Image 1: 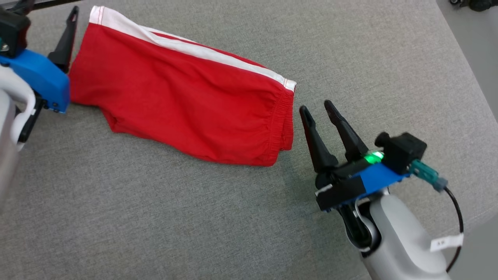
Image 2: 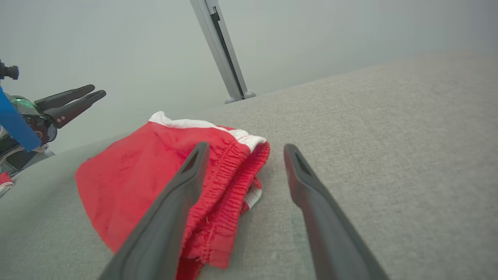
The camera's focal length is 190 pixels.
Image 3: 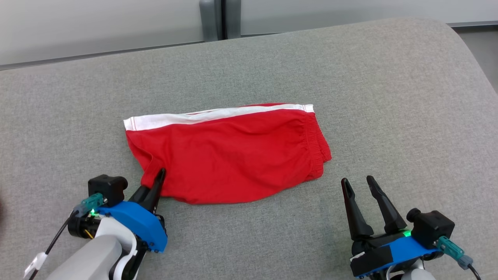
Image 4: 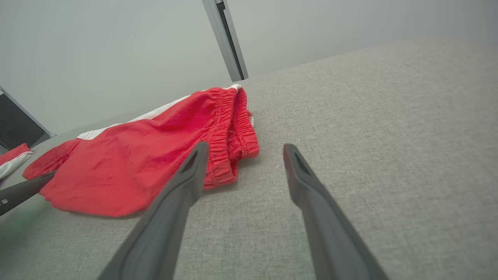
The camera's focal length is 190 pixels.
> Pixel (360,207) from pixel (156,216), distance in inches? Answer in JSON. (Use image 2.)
{"answer_in": 5.2}
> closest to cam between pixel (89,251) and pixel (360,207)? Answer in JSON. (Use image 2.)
{"answer": "pixel (360,207)"}
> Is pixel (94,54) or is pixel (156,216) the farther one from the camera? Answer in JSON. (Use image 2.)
{"answer": "pixel (94,54)"}
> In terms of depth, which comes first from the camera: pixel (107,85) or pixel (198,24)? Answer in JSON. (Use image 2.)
{"answer": "pixel (198,24)"}
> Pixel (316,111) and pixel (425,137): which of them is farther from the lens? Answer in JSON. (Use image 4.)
{"answer": "pixel (316,111)"}
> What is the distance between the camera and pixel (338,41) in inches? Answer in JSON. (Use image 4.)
{"answer_in": 22.7}
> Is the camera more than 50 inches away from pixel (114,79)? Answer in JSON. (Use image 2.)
{"answer": false}
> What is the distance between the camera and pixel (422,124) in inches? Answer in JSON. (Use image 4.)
{"answer_in": 6.6}
